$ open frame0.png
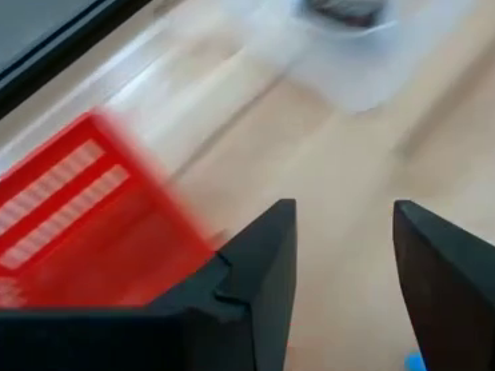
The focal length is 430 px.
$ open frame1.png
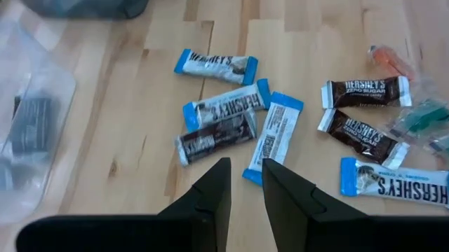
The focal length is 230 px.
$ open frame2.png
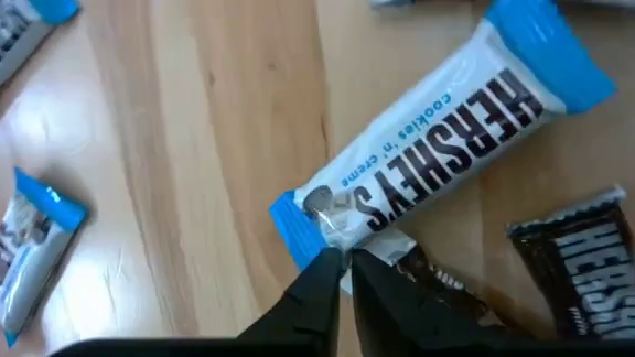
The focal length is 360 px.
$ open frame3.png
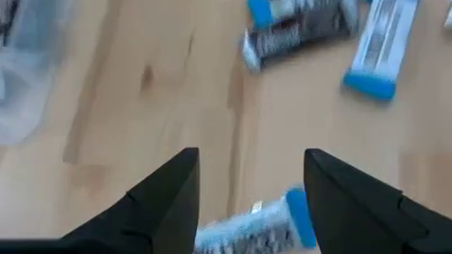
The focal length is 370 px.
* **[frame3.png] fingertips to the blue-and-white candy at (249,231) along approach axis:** 7.5 centimeters
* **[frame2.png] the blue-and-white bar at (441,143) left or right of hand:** Right
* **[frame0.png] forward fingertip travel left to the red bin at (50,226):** 11.3 centimeters
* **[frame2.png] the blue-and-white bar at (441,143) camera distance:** 9.2 centimeters
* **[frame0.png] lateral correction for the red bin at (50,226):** Left
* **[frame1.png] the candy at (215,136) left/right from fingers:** Left: 2.1 centimeters
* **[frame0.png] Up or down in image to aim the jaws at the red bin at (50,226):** Down
